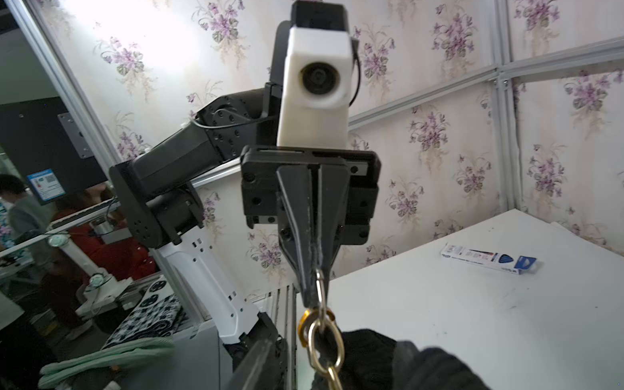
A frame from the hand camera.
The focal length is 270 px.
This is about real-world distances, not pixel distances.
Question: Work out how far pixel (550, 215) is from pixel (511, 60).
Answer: 15.8 inches.

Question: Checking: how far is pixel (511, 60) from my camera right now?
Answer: 26.7 inches.

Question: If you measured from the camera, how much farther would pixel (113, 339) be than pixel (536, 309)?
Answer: 14.4 inches.

